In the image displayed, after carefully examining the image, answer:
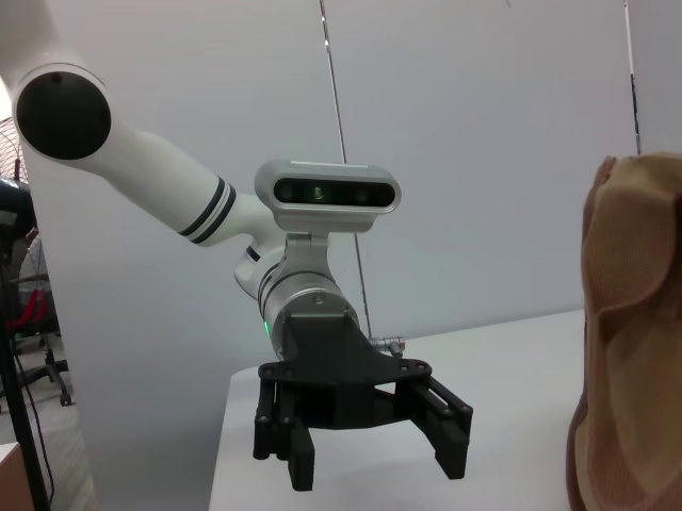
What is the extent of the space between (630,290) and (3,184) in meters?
1.18

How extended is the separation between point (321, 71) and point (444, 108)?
16.8 centimetres

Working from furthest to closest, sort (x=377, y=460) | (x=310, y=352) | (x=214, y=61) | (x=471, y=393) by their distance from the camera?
1. (x=214, y=61)
2. (x=471, y=393)
3. (x=377, y=460)
4. (x=310, y=352)

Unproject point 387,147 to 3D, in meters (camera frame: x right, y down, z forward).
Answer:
(0.051, -0.144, 0.844)

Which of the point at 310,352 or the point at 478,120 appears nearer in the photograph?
the point at 310,352

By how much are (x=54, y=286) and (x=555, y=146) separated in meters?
0.68

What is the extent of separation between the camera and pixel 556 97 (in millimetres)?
867

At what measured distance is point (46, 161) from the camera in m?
0.79

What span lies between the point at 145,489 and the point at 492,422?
1.641ft

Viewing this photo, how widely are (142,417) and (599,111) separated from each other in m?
0.73

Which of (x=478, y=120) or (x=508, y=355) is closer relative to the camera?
(x=508, y=355)

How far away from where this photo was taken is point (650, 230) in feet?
1.12

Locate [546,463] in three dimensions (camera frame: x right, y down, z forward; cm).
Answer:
(15.0, 15.7, 49.3)

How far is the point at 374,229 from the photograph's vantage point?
85.4 centimetres

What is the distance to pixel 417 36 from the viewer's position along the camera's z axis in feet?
2.73

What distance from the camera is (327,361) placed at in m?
0.38

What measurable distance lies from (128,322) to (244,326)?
0.477 feet

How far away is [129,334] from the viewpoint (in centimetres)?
82.6

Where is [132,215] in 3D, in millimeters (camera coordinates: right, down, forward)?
(-270, -52, 812)

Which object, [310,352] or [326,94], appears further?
[326,94]

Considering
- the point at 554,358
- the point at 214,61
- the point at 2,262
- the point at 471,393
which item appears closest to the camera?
the point at 471,393

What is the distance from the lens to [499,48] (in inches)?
33.43

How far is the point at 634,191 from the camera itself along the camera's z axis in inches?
13.75
